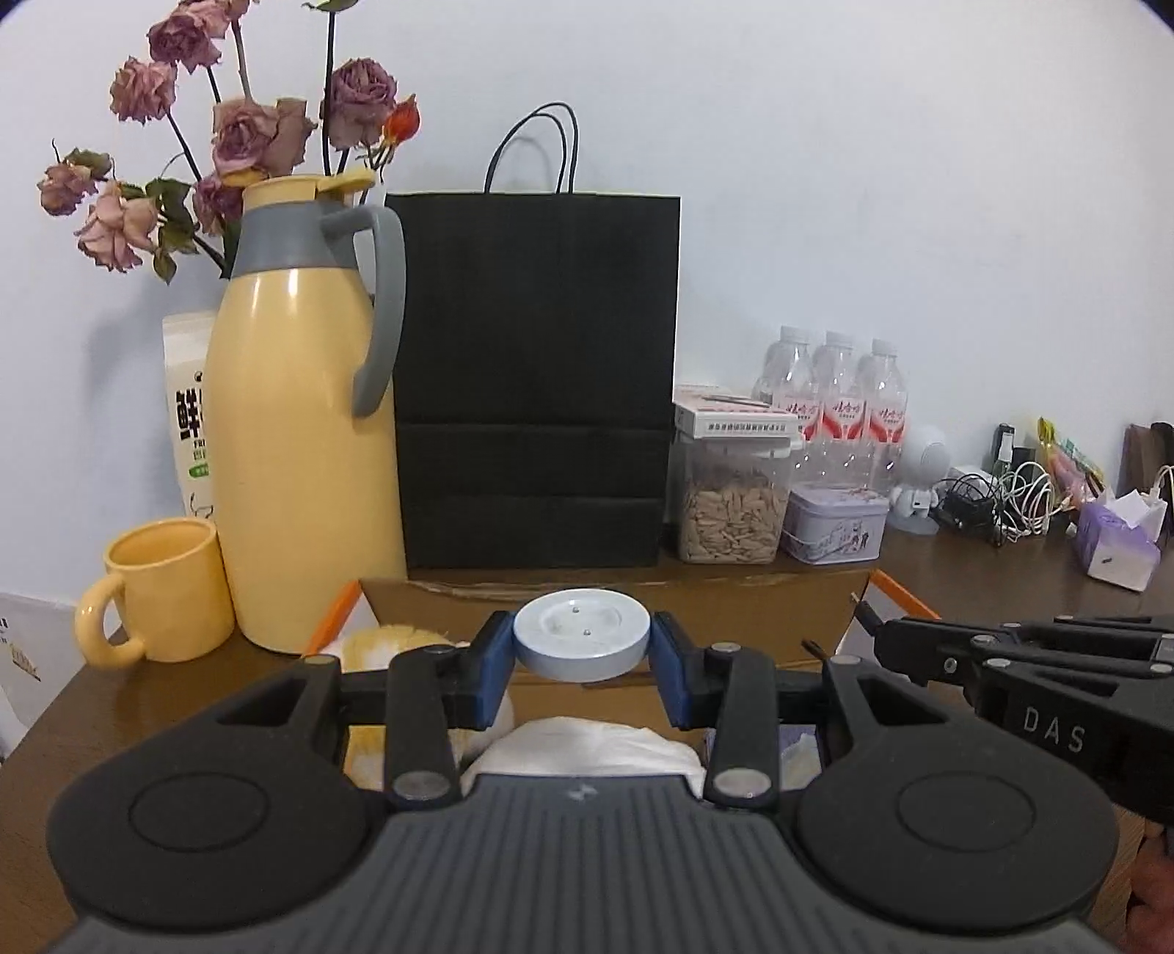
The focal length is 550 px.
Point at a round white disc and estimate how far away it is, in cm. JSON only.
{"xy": [582, 635], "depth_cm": 13.2}
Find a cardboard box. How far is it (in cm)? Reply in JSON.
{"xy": [771, 599], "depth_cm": 32.3}
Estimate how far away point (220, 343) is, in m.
0.28
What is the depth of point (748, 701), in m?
0.08
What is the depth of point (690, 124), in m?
0.49
